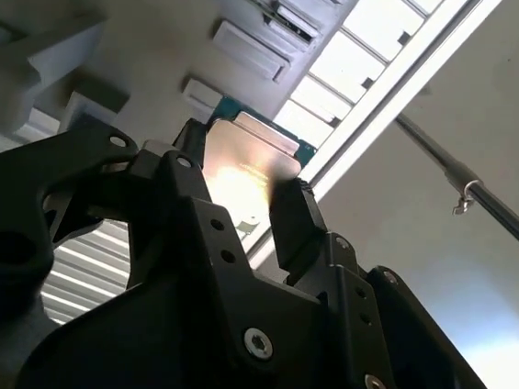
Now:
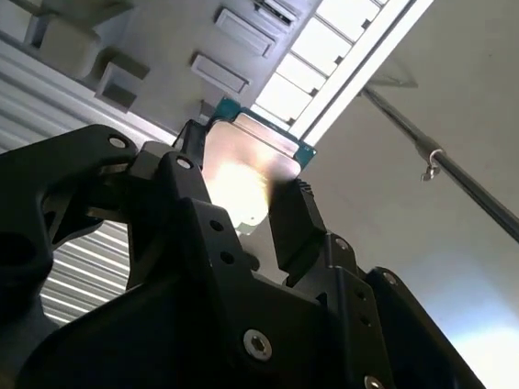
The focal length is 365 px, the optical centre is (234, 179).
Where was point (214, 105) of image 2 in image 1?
hidden
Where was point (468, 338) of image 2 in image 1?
[476, 348]
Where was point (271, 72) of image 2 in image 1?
[284, 98]
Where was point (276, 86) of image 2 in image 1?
[289, 115]
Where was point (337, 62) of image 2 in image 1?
[366, 86]
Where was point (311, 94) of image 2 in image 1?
[333, 124]
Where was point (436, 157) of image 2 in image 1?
[471, 188]
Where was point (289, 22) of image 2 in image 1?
[310, 39]
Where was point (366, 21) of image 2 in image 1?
[405, 35]
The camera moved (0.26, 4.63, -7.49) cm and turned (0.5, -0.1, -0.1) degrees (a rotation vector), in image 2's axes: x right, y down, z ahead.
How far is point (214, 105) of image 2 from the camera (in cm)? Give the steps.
Same point in image 1: hidden, so can't triangulate
Depth ~ 38.1 cm
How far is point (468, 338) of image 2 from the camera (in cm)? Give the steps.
Same point in image 1: (476, 348)
Lens distortion: small
Without the rotation = (476, 348) rotated by (-0.5, 0.1, 0.1) degrees = (478, 353)
Disparity in y = 353 - 338 = 15 px
Pixels from centre = 353 - 179 = 174 px
Depth = (focal length * move down - pixels from centre * move ahead) / disparity = (365 * 4.63 - 174 * (-7.49)) / 15 = (1689.95 - (-1303.26)) / 15 = 2993.21 / 15 = 199.5 cm
